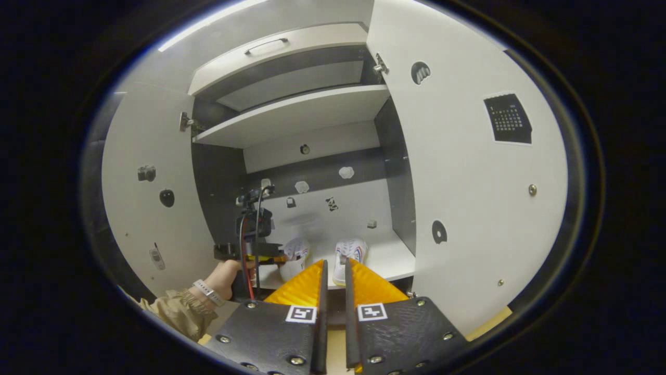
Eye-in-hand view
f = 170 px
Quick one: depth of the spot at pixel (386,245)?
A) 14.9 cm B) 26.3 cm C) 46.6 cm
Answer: C)
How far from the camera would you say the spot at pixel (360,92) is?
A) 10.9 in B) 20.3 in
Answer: A)
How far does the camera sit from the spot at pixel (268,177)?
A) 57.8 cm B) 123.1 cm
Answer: A)
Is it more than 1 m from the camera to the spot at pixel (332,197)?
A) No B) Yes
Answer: A)
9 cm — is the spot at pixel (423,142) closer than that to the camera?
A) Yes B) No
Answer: B)
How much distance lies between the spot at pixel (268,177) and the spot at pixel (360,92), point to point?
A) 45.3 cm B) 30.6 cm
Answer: A)
